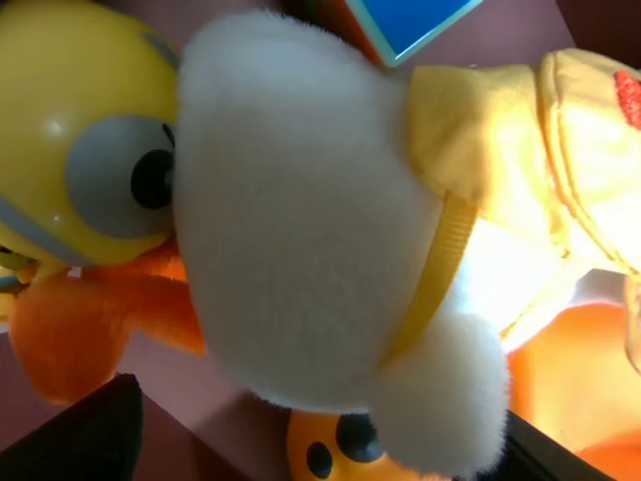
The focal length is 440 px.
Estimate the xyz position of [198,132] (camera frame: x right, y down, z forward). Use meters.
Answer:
(-0.020, -0.018, 0.071)

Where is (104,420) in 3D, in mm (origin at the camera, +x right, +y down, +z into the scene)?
(-39, 33, 76)

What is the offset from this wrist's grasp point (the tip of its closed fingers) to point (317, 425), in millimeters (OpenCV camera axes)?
(6, 15, 21)

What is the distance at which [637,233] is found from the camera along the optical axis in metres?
0.065

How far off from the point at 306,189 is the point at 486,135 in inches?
1.07

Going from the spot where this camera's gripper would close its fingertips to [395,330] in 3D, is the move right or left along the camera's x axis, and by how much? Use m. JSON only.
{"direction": "right", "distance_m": 0.018}

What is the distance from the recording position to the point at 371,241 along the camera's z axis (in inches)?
2.56

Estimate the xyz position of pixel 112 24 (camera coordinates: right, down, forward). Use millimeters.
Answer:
(-39, -41, 79)

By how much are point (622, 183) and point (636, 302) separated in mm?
20

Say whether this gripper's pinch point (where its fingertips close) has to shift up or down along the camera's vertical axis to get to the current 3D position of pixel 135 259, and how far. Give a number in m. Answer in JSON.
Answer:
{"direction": "up", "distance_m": 0.030}

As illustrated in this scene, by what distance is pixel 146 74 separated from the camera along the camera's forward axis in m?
0.080

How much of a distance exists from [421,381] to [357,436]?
5.4cm

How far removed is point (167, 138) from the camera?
0.267 ft

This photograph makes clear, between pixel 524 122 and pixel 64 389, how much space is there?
10.6cm

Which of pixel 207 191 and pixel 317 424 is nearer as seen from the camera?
pixel 207 191

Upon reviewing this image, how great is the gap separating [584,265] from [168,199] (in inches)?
2.92

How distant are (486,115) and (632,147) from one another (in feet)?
0.070

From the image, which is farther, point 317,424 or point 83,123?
point 317,424

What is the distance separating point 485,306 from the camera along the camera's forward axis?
67 mm

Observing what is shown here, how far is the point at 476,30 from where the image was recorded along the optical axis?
124 mm

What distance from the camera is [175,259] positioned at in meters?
0.095

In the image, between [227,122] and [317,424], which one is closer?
[227,122]

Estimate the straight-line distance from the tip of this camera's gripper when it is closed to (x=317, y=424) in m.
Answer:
0.026

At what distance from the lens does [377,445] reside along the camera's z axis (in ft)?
0.350

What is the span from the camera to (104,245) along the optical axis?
8.3 cm
